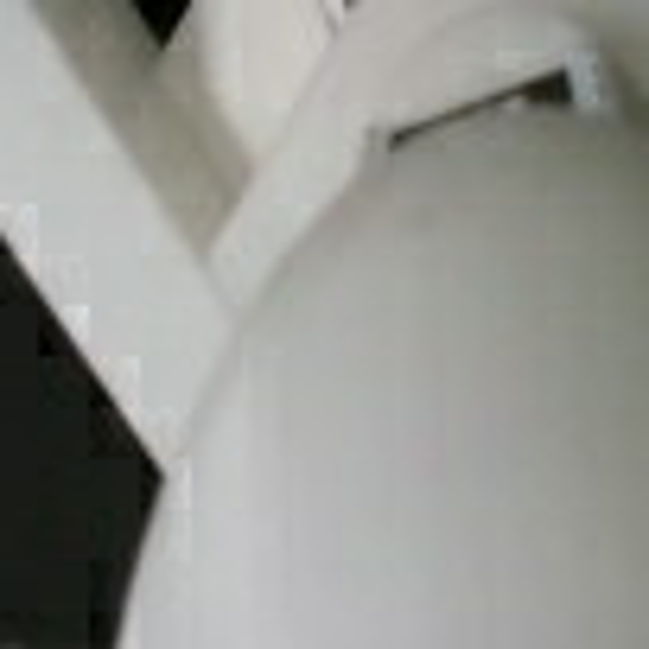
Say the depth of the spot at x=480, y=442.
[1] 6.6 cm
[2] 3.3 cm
[1]

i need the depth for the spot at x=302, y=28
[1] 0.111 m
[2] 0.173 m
[2]

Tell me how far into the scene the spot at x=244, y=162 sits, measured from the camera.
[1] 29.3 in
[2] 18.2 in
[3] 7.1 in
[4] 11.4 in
[3]

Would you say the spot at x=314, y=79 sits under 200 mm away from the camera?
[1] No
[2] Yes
[2]

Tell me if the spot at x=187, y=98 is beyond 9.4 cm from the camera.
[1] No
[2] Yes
[2]

